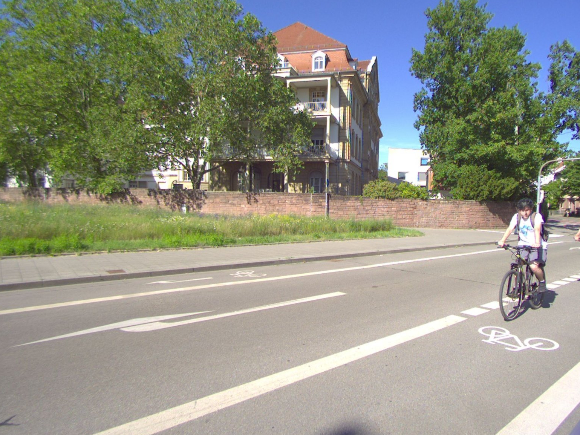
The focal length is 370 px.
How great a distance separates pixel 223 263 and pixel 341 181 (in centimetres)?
3198

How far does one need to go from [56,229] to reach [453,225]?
86.9 ft

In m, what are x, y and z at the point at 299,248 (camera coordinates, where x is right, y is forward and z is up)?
(0.37, 13.23, -1.05)

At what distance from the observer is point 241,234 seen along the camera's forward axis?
15418mm

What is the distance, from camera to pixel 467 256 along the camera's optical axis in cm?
1265

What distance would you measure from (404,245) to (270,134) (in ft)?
55.2

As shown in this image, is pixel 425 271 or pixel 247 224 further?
pixel 247 224

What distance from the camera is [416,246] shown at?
15.0 m

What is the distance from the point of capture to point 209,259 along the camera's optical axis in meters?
10.4

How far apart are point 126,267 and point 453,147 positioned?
29.6 meters

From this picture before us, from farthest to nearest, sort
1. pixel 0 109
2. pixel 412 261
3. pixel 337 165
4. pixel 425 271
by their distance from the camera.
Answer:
1. pixel 337 165
2. pixel 0 109
3. pixel 412 261
4. pixel 425 271

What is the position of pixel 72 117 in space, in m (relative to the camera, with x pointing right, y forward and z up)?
(-18.49, 32.86, 8.19)

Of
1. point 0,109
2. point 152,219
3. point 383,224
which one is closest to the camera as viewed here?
point 152,219

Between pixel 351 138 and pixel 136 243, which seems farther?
pixel 351 138

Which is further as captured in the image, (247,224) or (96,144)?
(96,144)

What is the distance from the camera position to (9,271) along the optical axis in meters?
8.09

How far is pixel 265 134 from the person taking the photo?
94.3 feet

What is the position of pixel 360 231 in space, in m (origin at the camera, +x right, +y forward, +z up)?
(3.67, 19.35, -0.69)

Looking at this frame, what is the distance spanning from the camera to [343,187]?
40.5 m

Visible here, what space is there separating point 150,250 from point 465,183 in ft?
88.2

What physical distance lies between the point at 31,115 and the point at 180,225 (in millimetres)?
26911

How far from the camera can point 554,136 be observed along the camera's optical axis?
31.8 m

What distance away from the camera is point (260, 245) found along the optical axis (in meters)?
13.6
